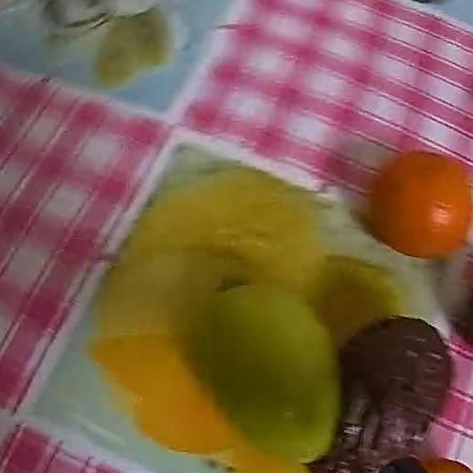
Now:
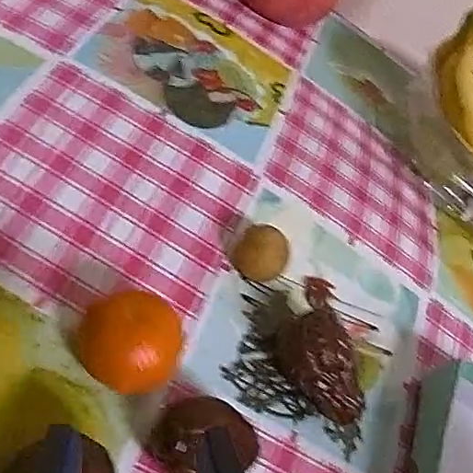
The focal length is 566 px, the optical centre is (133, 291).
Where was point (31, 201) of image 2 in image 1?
[288, 92]
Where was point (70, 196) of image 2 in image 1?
[325, 82]
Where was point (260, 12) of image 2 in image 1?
out of view
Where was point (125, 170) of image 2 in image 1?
[369, 51]
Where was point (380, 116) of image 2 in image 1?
out of view
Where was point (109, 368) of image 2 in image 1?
[409, 235]
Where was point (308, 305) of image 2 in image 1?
out of view
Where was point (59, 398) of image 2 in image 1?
[362, 282]
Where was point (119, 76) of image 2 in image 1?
out of view
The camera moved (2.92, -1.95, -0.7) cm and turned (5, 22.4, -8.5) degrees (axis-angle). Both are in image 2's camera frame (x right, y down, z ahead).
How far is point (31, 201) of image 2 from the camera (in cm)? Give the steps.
In image 1: (288, 92)
Lens distortion: too large to triangulate
Depth by eye ≈ 23.9 cm
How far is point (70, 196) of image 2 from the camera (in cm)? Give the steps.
In image 1: (325, 82)
Lens distortion: too large to triangulate
Depth by eye ≈ 24.7 cm
